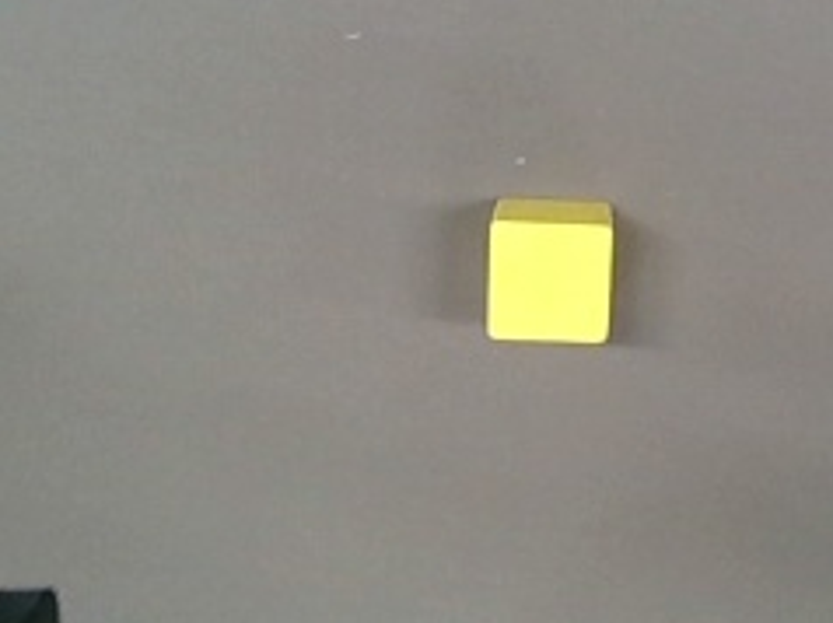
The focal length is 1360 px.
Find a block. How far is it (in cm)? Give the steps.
Pixel: (554, 271)
Opposite edges: (489, 269), (615, 274)
Span in pixels = sqrt((615 - 489)^2 + (274 - 269)^2) = 126 px
Physical span ≈ 5.1 cm
Distance = focal length * physical span / span in pixels = 1360 * 5.1 / 126 = 55.0 cm
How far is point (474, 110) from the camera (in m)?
0.595
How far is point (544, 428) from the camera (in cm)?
61.9
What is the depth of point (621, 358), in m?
0.612
